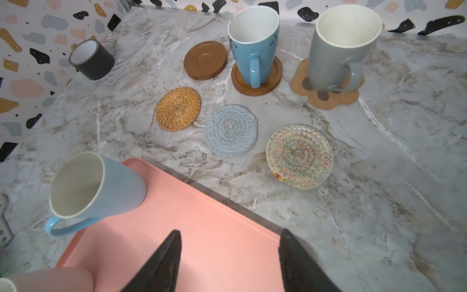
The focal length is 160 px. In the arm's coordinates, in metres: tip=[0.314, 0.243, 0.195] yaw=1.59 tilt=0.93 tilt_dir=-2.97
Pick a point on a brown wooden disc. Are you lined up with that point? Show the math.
Brown wooden disc: at (267, 87)
Spot straight below the gripper: (252, 231)
Error right in the image ≈ 0.051 m
Error up in the image ≈ 0.245 m
Image right, in the arm's axes = (cos(yaw), sin(yaw)) = (cos(1.59), sin(1.59)) = (-0.019, 1.000)
Image up, in the arm's axes = (-sin(yaw), cos(yaw)) = (-1.000, -0.019)
Move = error right * image right + error up * image up = 0.051 * (-0.019, 1.000) + 0.245 * (-1.000, -0.019) = (-0.246, 0.046) m
Target = tip + move = (0.314, 0.243) + (-0.246, 0.046) = (0.068, 0.289) m
Distance to move = sqrt((-0.246)^2 + 0.046^2) = 0.250 m
Lined up (within 0.02 m)? 0.250 >= 0.02, so no
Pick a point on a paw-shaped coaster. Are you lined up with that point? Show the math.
Paw-shaped coaster: at (328, 98)
Spot straight below the gripper: (252, 231)
Error right in the image ≈ 0.156 m
Error up in the image ≈ 0.204 m
Image right, in the arm's axes = (cos(yaw), sin(yaw)) = (cos(1.59), sin(1.59)) = (-0.019, 1.000)
Image up, in the arm's axes = (-sin(yaw), cos(yaw)) = (-1.000, -0.019)
Move = error right * image right + error up * image up = 0.156 * (-0.019, 1.000) + 0.204 * (-1.000, -0.019) = (-0.207, 0.152) m
Target = tip + move = (0.314, 0.243) + (-0.207, 0.152) = (0.107, 0.395) m
Distance to move = sqrt((-0.207)^2 + 0.152^2) = 0.257 m
Lined up (within 0.02 m)? 0.257 >= 0.02, so no
